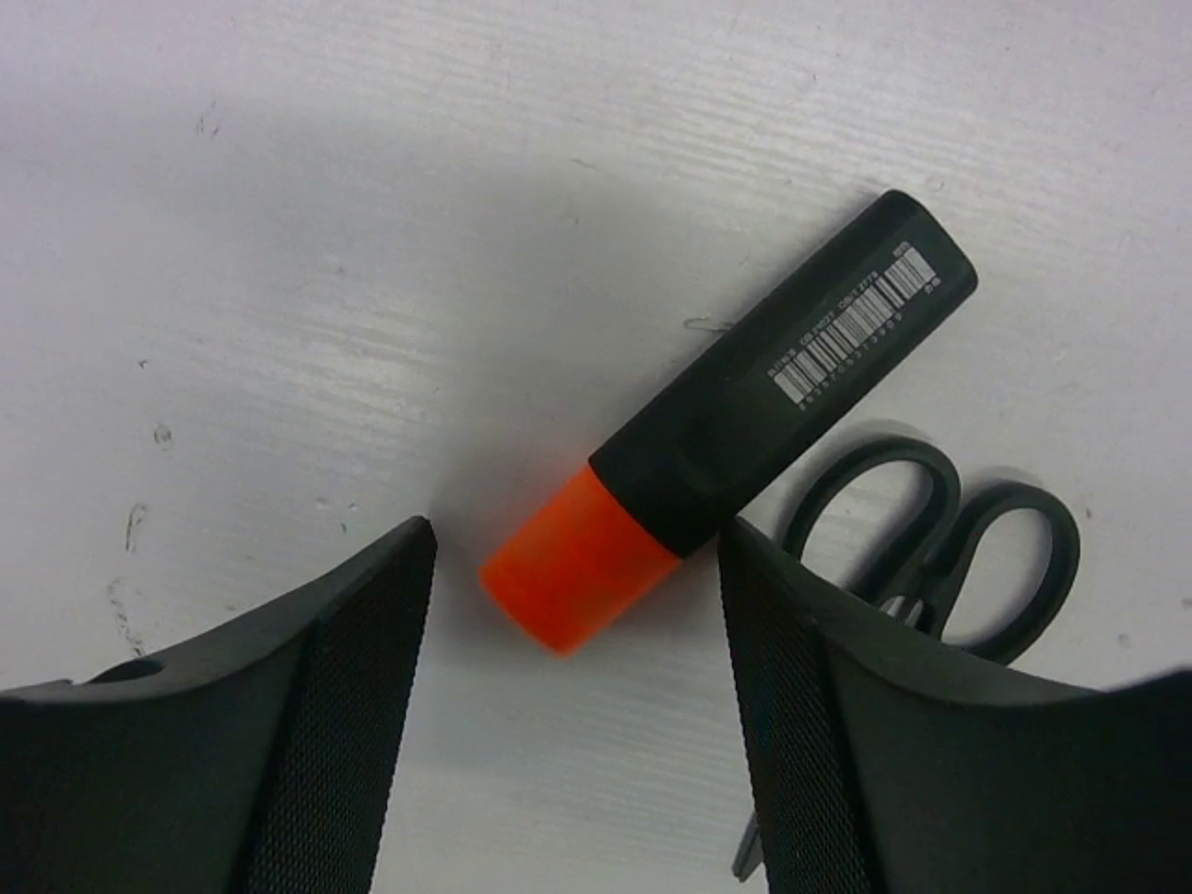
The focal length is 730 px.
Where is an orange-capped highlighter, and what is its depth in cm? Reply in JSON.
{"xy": [809, 352], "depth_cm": 12.5}
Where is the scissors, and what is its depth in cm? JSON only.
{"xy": [913, 578], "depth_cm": 14.9}
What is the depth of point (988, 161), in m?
0.13
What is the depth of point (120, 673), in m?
0.08
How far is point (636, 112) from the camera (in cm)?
12.6
